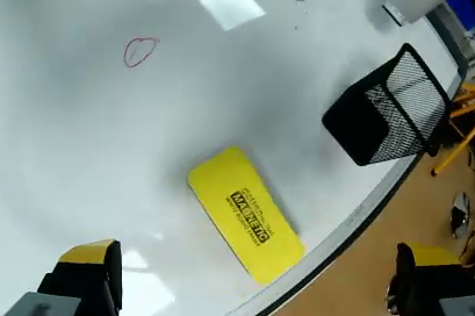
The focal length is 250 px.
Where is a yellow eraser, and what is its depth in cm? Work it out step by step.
Pixel: (228, 187)
Opposite edges: (220, 232), (272, 199)
Size in pixels = √((272 − 220)² + (232 − 199)²) = 62 px
Actual size ≈ 4.8 cm
Depth = focal length × actual size / size in pixels = 250 × 4.8 / 62 = 19.4 cm
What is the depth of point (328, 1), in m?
0.300
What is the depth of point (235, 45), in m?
0.240
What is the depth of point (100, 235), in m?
0.165
